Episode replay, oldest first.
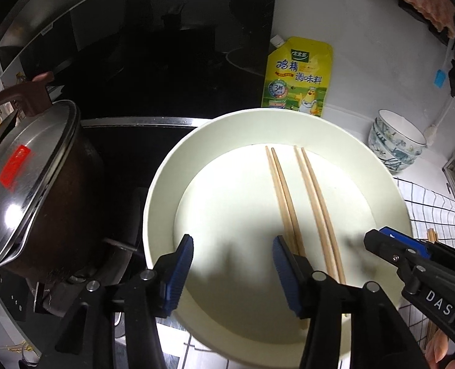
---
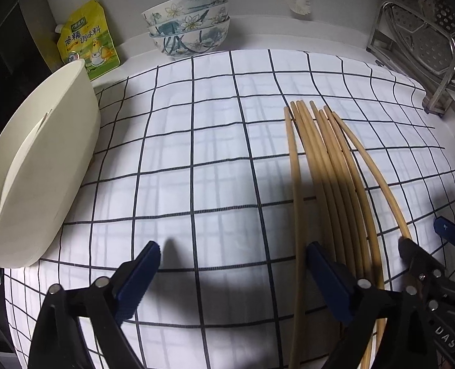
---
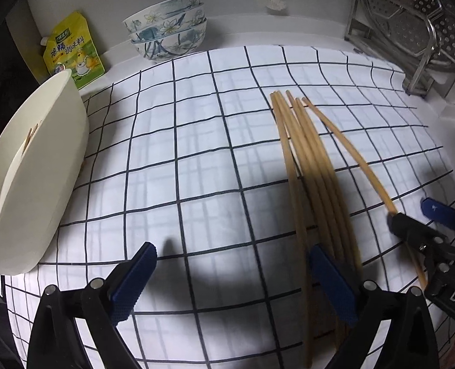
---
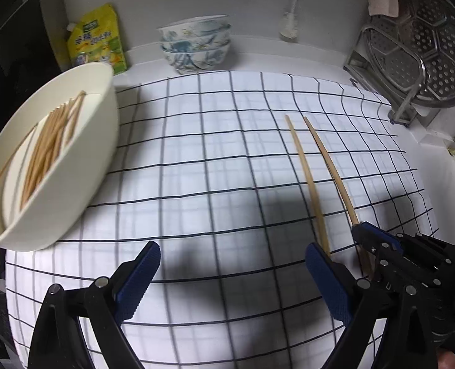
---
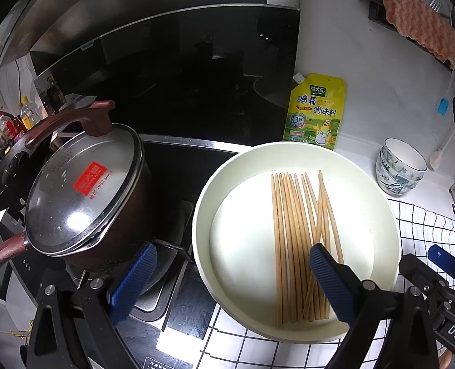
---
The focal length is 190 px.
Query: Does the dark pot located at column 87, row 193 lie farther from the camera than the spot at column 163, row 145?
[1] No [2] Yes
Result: [1] No
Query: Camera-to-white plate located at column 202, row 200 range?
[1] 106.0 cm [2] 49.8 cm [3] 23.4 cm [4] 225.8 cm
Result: [3] 23.4 cm
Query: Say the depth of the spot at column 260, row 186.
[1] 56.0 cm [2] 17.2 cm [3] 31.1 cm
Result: [3] 31.1 cm
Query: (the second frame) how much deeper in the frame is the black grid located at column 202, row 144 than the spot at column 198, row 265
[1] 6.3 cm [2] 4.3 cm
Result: [2] 4.3 cm
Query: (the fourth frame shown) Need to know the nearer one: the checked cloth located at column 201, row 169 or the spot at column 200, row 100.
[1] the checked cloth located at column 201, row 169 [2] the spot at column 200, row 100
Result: [1] the checked cloth located at column 201, row 169
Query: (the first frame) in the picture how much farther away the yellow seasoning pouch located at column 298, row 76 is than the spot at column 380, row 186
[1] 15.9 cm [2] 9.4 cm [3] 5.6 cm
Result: [2] 9.4 cm
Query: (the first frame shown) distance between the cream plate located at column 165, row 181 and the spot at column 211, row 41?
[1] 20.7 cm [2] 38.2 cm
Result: [1] 20.7 cm
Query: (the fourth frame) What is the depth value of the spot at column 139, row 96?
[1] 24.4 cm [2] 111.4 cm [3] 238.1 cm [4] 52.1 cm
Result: [1] 24.4 cm
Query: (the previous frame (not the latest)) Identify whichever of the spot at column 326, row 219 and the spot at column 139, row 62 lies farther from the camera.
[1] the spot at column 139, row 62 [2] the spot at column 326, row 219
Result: [1] the spot at column 139, row 62
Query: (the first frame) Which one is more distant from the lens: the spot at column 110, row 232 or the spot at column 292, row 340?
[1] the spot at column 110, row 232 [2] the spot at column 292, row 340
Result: [1] the spot at column 110, row 232
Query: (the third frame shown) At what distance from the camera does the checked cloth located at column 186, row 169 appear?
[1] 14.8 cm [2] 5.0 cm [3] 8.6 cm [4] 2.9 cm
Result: [1] 14.8 cm
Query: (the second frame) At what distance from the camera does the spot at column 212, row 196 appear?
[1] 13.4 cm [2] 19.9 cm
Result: [1] 13.4 cm
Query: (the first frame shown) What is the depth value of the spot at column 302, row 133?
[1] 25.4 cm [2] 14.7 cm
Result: [1] 25.4 cm
